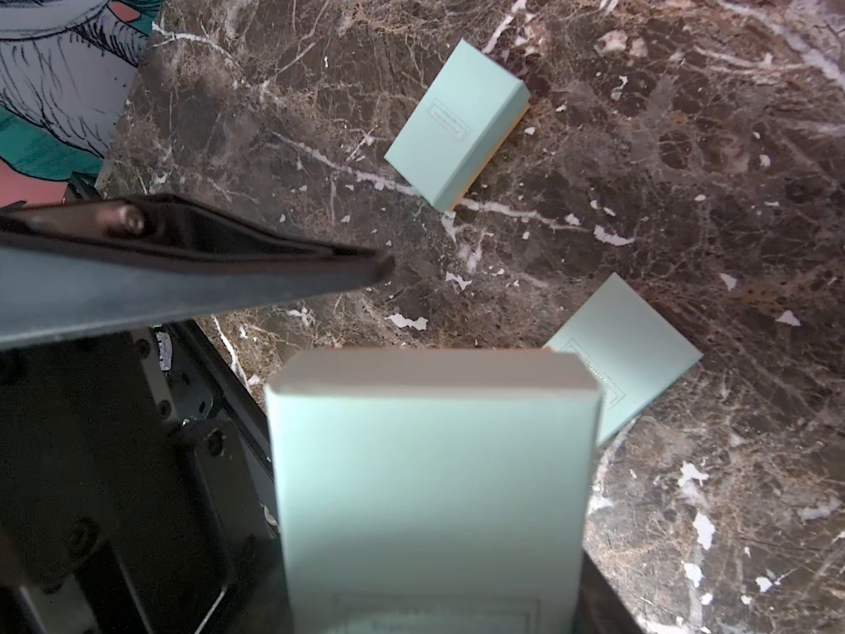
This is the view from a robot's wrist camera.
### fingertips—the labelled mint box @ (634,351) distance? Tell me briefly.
approx 150mm

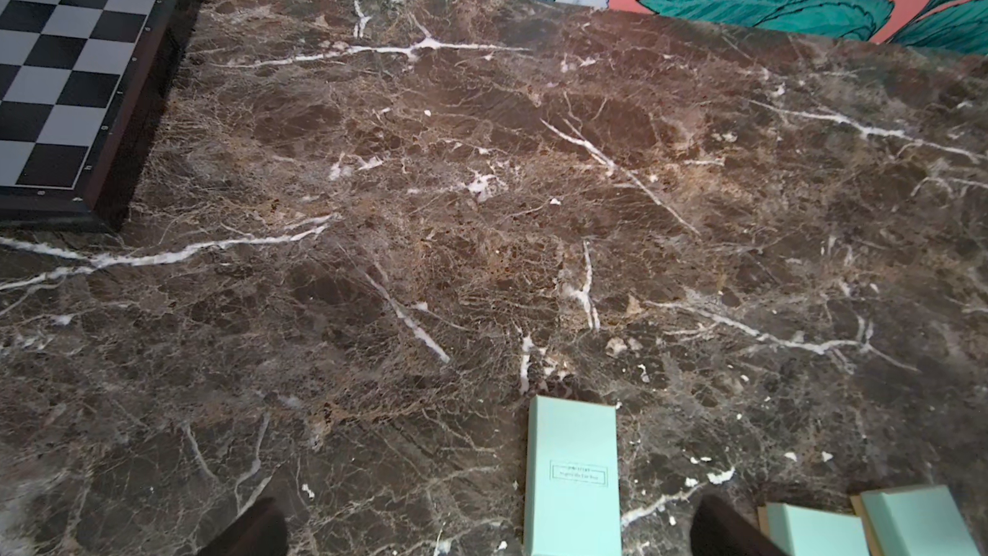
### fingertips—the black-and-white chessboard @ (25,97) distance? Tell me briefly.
approx 410mm

